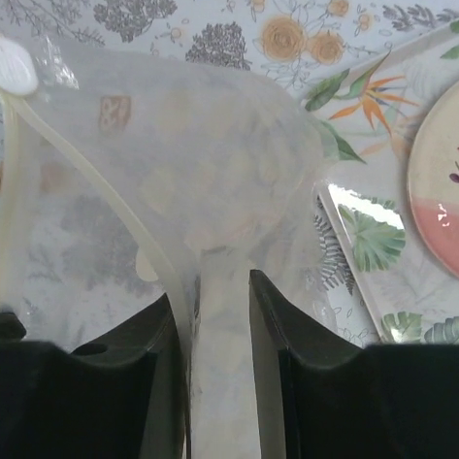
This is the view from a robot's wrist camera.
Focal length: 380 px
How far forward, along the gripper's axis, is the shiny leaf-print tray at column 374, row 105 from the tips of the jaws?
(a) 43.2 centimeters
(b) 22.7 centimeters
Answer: (b)
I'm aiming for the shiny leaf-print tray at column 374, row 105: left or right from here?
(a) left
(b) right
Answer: (b)
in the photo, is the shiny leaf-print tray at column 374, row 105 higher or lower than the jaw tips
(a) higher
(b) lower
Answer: (a)
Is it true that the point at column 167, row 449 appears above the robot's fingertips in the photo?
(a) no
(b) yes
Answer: (a)
